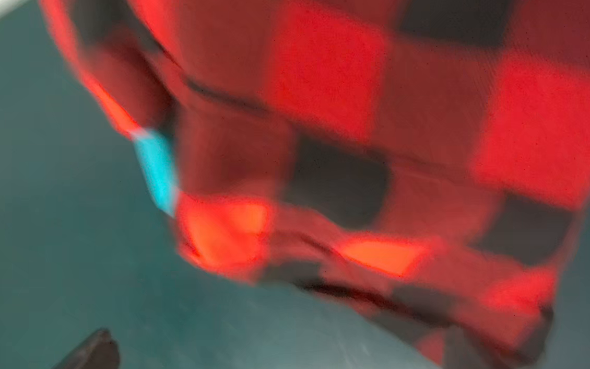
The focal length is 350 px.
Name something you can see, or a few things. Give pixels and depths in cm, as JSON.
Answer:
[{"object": "red shirt", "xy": [358, 60], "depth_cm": 12.9}]

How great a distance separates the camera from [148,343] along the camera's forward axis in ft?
0.936

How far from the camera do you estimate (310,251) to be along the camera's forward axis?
0.573ft

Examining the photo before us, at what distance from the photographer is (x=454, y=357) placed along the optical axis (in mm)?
97

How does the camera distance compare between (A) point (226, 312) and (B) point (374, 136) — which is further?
(A) point (226, 312)

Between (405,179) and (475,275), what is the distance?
6.9 cm

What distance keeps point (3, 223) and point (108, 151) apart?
0.418 ft

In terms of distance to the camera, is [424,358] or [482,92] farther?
[424,358]

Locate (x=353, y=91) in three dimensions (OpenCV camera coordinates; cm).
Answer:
(2.2, -3.3, 13.2)

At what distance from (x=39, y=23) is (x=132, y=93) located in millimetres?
254

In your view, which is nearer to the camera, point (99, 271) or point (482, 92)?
point (482, 92)

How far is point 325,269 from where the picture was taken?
0.634ft

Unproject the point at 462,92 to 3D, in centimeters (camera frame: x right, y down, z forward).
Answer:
(6.2, -3.2, 13.3)

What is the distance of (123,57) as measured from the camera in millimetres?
147

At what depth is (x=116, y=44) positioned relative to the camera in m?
0.146

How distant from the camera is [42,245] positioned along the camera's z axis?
30.4 centimetres

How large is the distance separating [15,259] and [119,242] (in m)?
0.111

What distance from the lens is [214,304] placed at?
275 millimetres
